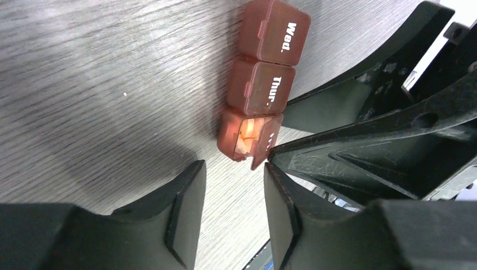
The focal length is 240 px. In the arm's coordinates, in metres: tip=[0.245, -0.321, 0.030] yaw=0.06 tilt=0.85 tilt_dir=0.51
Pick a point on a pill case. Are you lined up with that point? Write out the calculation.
Pill case: at (249, 131)
Going straight down, the gripper lands at: (215, 154)
Offset right in the picture ~ 0.008 m
Offset up in the picture ~ 0.022 m
Picture right, in the arm's axes = (cos(yaw), sin(yaw)) = (cos(0.06), sin(0.06)) = (0.998, 0.060)
Picture up, in the arm's axes = (-sin(yaw), cos(yaw)) = (-0.060, 0.998)
Move = offset right * picture right + offset up * picture up = 0.008 * (0.998, 0.060) + 0.022 * (-0.060, 0.998) = (0.007, 0.022) m
Target = tip + move = (0.245, -0.321) + (0.007, 0.022) = (0.252, -0.299) m
Length of the move = sqrt(0.007**2 + 0.022**2) = 0.023 m
Lined up (within 0.02 m)? 0.023 >= 0.02, so no
